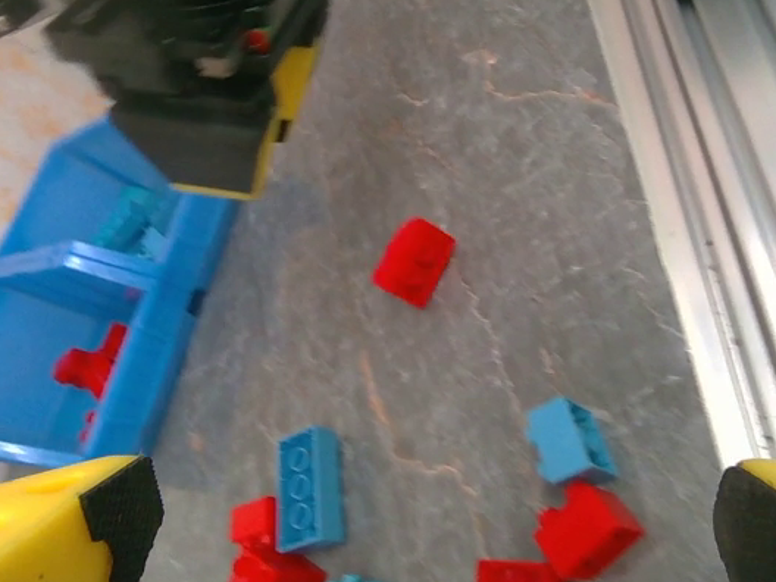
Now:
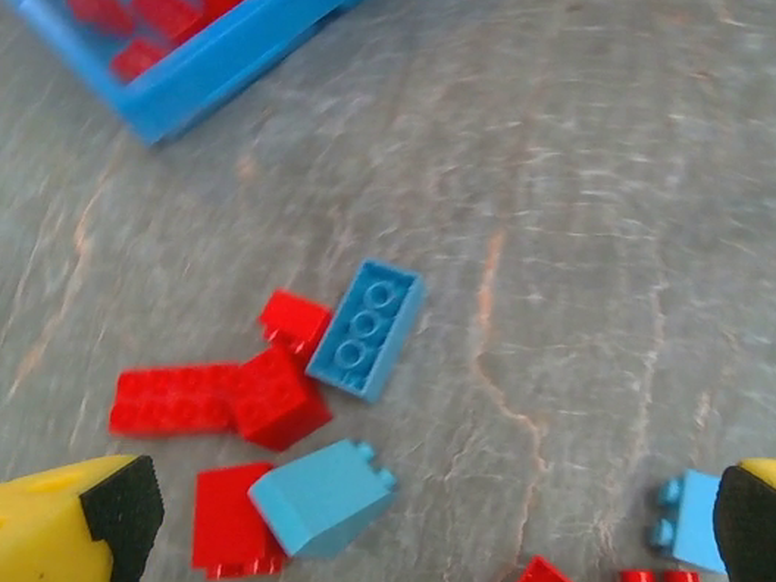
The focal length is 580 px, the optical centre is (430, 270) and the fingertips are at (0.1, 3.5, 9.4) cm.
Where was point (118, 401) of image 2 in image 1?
out of view
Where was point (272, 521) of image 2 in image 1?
out of view
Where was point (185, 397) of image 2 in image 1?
out of view
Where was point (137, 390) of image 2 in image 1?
out of view
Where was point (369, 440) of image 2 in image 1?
[357, 569]
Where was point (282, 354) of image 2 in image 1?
[250, 552]
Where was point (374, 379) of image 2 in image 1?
[324, 522]
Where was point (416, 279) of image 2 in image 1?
[313, 429]
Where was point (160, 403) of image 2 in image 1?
out of view
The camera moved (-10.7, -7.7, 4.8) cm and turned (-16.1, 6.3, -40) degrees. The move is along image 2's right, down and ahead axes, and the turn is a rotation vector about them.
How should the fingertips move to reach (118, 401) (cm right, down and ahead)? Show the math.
In image 1: out of view, so can't triangulate
Estimated depth ~ 28.2 cm
Right of the camera ~ -15.4 cm
Down from the camera ~ 6.5 cm
From the fingertips = (right, down, depth) - fingertips = (-15.4, 6.5, 28.2) - (0.1, 3.5, 9.4) = (-15.5, 3.0, 18.8) cm
Between the fingers? no
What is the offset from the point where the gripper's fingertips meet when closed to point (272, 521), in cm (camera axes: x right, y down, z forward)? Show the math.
In image 1: out of view, so can't triangulate
Estimated depth ~ 21.8 cm
Right of the camera = (x - centre x) * depth / focal length = (272 - 430) * 21.8 / 580 = -5.9 cm
Down from the camera = (y - centre y) * depth / focal length = (521 - 270) * 21.8 / 580 = 9.4 cm
From the fingertips = (right, down, depth) - fingertips = (-5.9, 9.4, 21.8) - (0.1, 3.5, 9.4) = (-6.0, 5.9, 12.4) cm
Between the fingers? no
